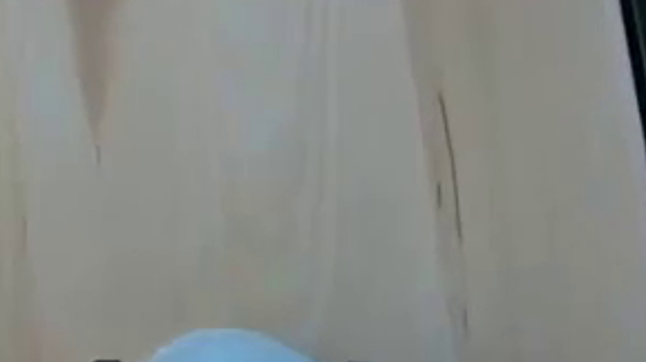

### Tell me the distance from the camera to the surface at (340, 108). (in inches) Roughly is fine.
The surface at (340, 108) appears at a camera distance of 7 inches.

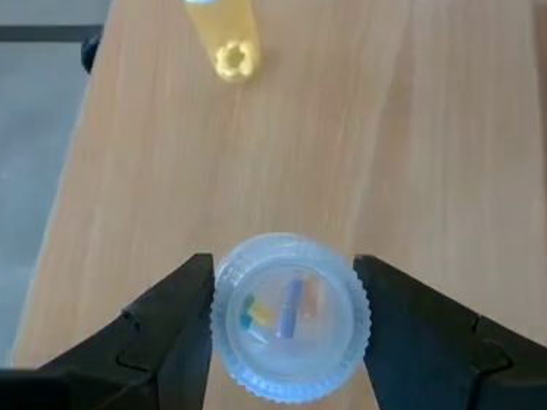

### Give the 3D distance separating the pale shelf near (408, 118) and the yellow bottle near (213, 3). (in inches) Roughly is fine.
Between the pale shelf near (408, 118) and the yellow bottle near (213, 3), the distance is 3 inches.

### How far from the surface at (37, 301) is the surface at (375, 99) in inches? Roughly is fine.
The distance of the surface at (375, 99) from the surface at (37, 301) is about 6 inches.

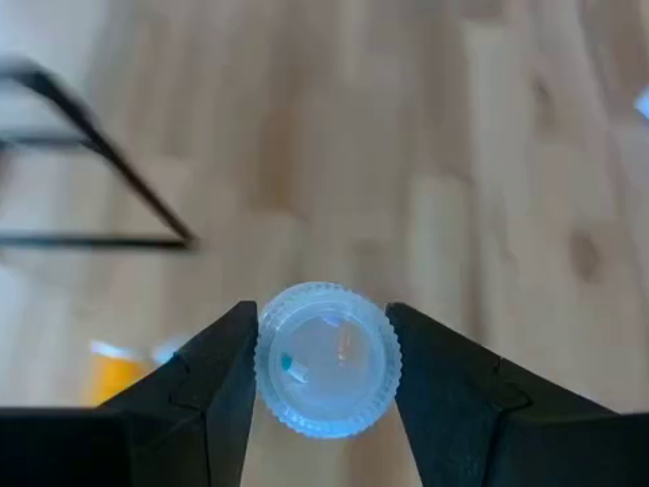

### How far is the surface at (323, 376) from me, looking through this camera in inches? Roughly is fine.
In camera coordinates, the surface at (323, 376) has a depth of 4 inches.

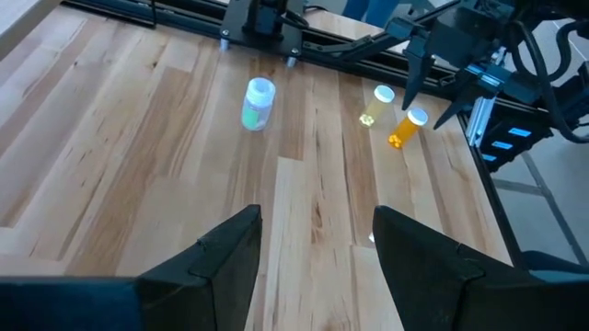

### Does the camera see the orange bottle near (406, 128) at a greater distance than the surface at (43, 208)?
Yes.

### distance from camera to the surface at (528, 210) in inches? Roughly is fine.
The picture puts the surface at (528, 210) at a depth of 63 inches.

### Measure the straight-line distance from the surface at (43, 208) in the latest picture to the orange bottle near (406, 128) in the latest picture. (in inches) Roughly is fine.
The distance separating the surface at (43, 208) in the latest picture and the orange bottle near (406, 128) in the latest picture is roughly 16 inches.

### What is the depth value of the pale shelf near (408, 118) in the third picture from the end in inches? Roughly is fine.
The pale shelf near (408, 118) in the third picture from the end appears at a camera distance of 7 inches.

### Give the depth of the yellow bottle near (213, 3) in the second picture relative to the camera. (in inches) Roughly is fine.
The yellow bottle near (213, 3) in the second picture lies at roughly 6 inches from the camera.

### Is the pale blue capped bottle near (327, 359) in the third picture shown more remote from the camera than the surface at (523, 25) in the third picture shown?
No.

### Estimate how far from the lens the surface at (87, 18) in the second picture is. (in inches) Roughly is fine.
The surface at (87, 18) in the second picture sits 60 inches from the camera.

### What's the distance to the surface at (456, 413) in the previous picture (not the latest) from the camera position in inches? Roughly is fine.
Looking through the camera, the surface at (456, 413) in the previous picture (not the latest) is about 3 inches away.

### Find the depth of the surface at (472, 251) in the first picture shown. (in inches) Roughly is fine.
From the lens, the surface at (472, 251) in the first picture shown is about 7 inches away.

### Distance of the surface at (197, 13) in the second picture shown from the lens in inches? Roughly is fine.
Measured from the camera, the surface at (197, 13) in the second picture shown is 7 inches away.

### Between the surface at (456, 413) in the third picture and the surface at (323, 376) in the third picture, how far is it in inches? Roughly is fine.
The surface at (323, 376) in the third picture and the surface at (456, 413) in the third picture are 1 inch apart.

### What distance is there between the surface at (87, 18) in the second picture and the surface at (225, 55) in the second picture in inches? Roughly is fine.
The segment joining the surface at (87, 18) in the second picture and the surface at (225, 55) in the second picture has a length of 62 inches.

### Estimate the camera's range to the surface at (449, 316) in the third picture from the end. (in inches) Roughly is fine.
Relative to the camera, the surface at (449, 316) in the third picture from the end sits at a depth of 3 inches.

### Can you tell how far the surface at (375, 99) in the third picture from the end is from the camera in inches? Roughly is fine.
Relative to the camera, the surface at (375, 99) in the third picture from the end sits at a depth of 8 inches.

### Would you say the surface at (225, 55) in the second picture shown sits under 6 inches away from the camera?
No.

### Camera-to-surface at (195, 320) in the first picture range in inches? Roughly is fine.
The surface at (195, 320) in the first picture appears at a camera distance of 6 inches.

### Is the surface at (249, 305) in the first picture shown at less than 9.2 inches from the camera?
Yes.

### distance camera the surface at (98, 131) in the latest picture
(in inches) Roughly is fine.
The picture puts the surface at (98, 131) in the latest picture at a depth of 12 inches.

